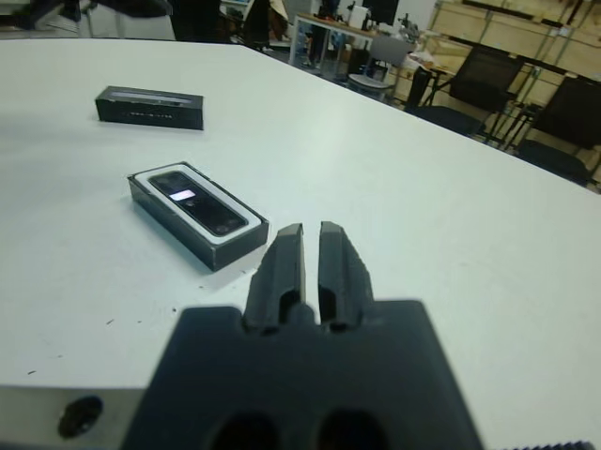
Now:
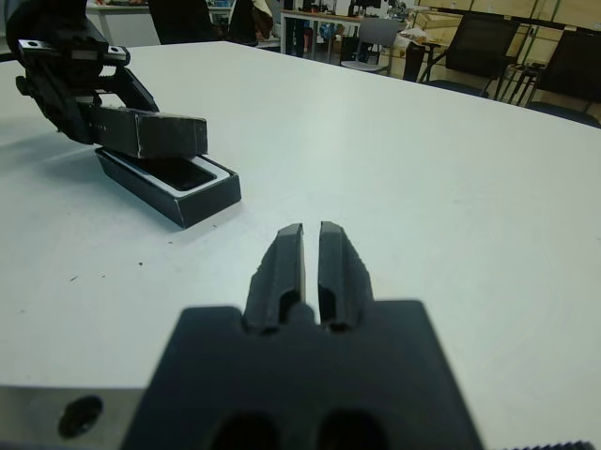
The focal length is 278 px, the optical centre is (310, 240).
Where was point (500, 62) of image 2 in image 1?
[501, 98]
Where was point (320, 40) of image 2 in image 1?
[331, 47]
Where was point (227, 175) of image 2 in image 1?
[259, 222]
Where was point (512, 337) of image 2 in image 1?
[510, 416]
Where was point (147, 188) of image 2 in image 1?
[181, 227]
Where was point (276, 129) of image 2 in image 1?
[297, 161]
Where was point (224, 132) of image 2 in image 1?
[247, 159]
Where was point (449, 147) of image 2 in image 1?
[457, 201]
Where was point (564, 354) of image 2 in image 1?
[551, 435]
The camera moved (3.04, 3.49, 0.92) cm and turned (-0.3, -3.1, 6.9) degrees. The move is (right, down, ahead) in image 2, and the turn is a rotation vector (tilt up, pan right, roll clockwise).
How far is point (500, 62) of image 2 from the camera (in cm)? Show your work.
Match in image 1: (501, 98)
Lens distortion: small
Corrected for the turn = (501, 98) rotated by (0.3, 3.1, -6.9) degrees = (505, 67)
Parallax in x = 505 − 500 = 5 px, too small to triangulate
Estimated depth ≈ 193.1 cm
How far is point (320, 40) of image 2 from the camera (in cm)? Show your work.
Match in image 1: (331, 47)
Lens distortion: small
Corrected for the turn = (331, 47) rotated by (0.3, 3.1, -6.9) degrees = (323, 42)
Parallax in x = 323 − 320 = 3 px, too small to triangulate
Estimated depth ≈ 359.1 cm
